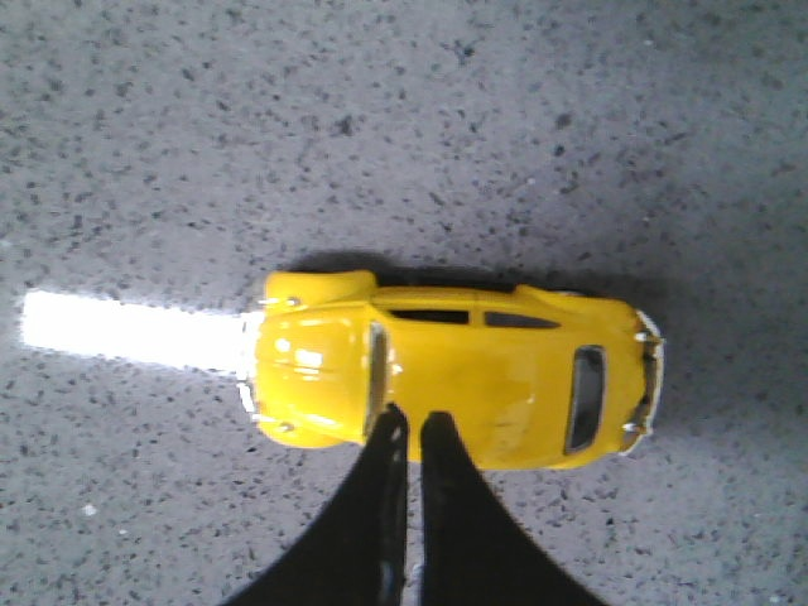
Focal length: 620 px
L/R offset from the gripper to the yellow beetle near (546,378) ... right 3.1 cm
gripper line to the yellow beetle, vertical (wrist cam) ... up 0.2 cm
